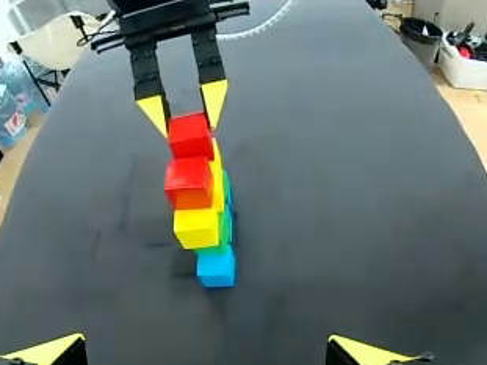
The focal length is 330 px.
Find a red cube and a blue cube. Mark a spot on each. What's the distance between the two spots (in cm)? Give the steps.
Red cube: pixel (187, 174), depth: about 24.1 cm
Blue cube: pixel (215, 263), depth: about 29.3 cm
Offset across the image: about 7.6 cm
Depth offset = 29.3 - 24.1 = 5.2 cm
Total distance = sqrt(offset across the image^2 + depth offset^2) = sqrt(7.6^2 + 5.2^2) = 9.2 cm
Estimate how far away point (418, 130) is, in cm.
36.0
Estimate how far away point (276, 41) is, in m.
0.527
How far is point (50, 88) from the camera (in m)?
1.783
